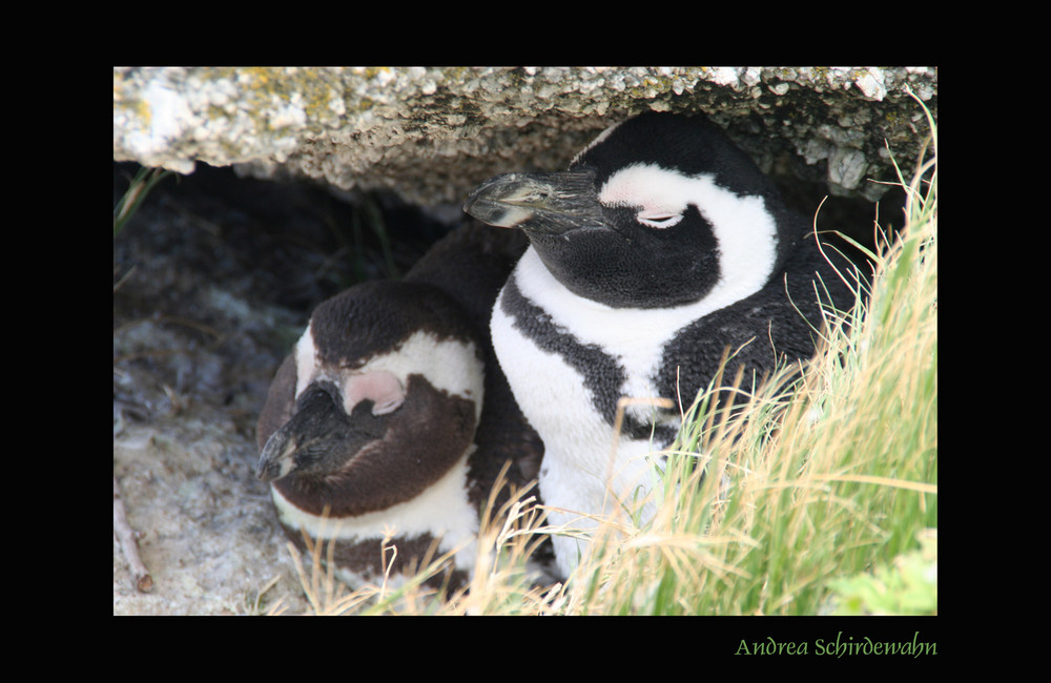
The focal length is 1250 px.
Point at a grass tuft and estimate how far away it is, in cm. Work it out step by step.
Location: (771, 478)
Edge pixels: (320, 609), (934, 368)
Span in pixels = √((934 - 320)² + (609 - 368)²) = 660 px
Actual span ≈ 26.1 cm
Depth = focal length · actual span / span in pixels = 1250 · 26.1 / 660 = 49.4 cm
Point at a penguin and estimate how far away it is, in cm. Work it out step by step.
Location: (644, 298)
Edge pixels: (559, 570), (723, 135)
Span in pixels = √((723 - 559)² + (570 - 135)²) = 465 px
Actual span ≈ 22.2 cm
Depth = focal length · actual span / span in pixels = 1250 · 22.2 / 465 = 59.7 cm
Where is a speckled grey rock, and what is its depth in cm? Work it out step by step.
Location: (505, 118)
Edge pixels: (114, 124), (933, 111)
Span in pixels = √((933 - 114)² + (124 - 111)²) = 819 px
Actual span ≈ 39.9 cm
Depth = focal length · actual span / span in pixels = 1250 · 39.9 / 819 = 60.9 cm
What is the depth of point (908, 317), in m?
0.519
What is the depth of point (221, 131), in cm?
57.5
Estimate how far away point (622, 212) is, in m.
0.597
